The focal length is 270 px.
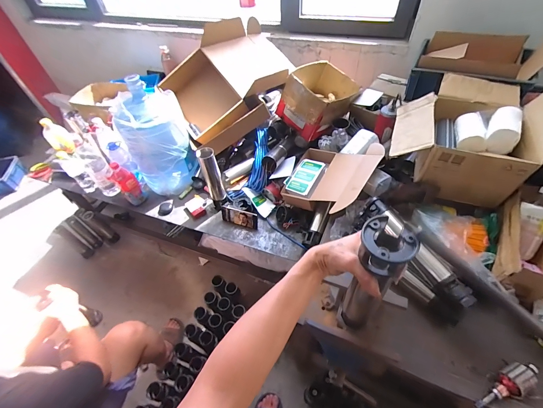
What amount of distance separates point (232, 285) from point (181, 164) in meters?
0.603

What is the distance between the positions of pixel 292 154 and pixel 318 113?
0.230 meters

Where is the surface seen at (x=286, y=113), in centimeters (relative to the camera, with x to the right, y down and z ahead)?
(6.8, -41.2, 122.6)

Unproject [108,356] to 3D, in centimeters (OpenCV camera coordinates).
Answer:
(-57.7, 53.8, 94.8)

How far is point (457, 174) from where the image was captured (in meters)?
0.812

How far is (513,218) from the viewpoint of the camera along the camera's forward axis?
0.771 m

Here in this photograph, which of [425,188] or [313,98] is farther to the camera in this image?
[313,98]

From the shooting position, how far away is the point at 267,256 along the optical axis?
4.628 feet

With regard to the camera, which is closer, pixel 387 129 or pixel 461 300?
pixel 461 300

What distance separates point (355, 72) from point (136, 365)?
1.752 metres

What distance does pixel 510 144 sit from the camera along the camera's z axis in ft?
2.638

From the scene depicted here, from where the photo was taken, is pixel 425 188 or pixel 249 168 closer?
pixel 425 188

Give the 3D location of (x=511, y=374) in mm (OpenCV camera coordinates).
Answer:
(567, 401, 633)

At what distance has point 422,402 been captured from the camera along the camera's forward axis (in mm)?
1113

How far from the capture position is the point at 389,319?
75.4 centimetres

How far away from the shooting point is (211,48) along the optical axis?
1.304 m

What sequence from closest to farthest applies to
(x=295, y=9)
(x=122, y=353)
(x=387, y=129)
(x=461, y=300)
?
(x=461, y=300)
(x=122, y=353)
(x=387, y=129)
(x=295, y=9)

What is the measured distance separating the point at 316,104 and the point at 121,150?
0.873 metres

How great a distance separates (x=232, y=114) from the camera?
1.188 meters

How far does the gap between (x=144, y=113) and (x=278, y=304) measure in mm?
962

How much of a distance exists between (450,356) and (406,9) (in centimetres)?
147.1

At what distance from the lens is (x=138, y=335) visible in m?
1.028

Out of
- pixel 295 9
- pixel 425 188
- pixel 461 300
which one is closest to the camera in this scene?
pixel 461 300
